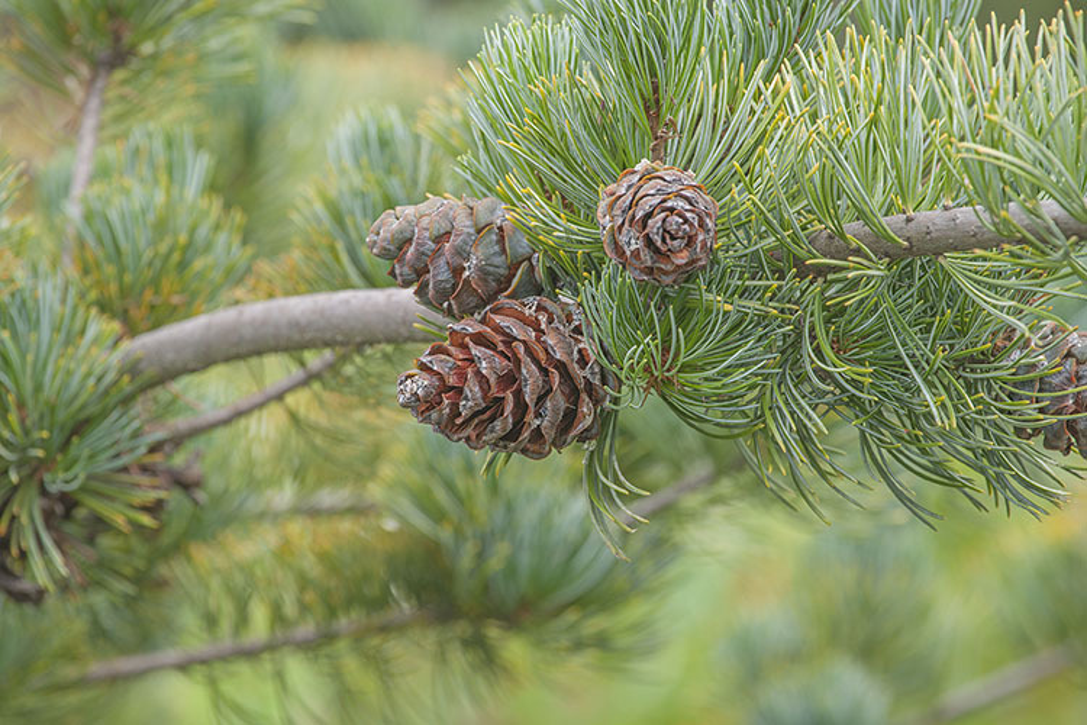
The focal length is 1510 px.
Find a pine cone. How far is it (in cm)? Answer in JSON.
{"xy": [510, 380], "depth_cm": 44.5}
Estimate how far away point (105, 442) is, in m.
0.557
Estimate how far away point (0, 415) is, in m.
0.539
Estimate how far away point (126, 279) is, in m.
0.601
